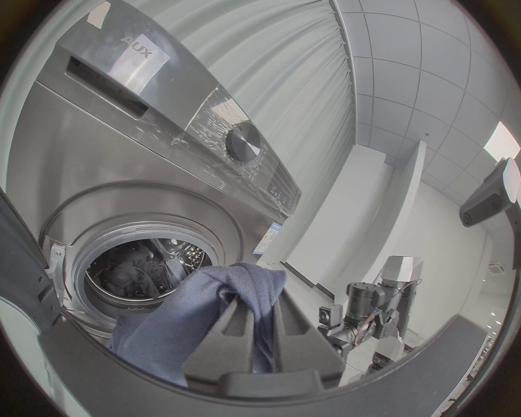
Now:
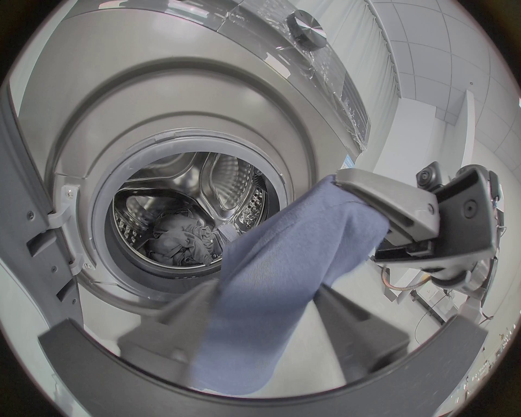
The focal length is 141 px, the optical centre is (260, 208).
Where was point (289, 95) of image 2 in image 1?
[220, 198]
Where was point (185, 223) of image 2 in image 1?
[136, 257]
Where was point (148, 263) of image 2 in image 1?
[107, 295]
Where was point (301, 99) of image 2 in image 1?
[230, 198]
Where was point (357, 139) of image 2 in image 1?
[282, 211]
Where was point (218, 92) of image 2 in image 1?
[167, 199]
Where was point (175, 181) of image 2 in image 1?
hidden
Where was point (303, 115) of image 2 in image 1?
[231, 208]
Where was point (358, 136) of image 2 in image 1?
[283, 209]
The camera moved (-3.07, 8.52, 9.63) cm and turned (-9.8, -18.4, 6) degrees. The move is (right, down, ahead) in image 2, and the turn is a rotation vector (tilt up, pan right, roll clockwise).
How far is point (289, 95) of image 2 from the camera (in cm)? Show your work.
Same point in image 1: (220, 198)
Lens distortion: too large to triangulate
Depth by eye: about 14.4 cm
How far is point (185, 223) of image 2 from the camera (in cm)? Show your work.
Same point in image 1: (136, 257)
Lens distortion: too large to triangulate
Depth by eye: about 41.4 cm
